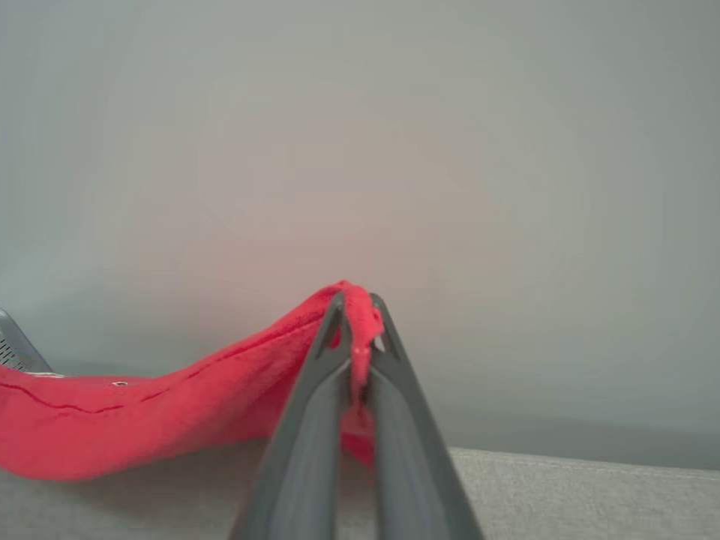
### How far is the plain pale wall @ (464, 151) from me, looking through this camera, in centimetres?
26.0 centimetres

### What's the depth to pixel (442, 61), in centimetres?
23.3 centimetres

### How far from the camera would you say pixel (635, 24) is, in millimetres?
199 millimetres

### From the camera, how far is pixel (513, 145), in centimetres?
25.0 centimetres

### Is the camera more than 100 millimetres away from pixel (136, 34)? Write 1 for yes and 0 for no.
1

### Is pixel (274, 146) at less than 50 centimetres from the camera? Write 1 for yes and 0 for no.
1

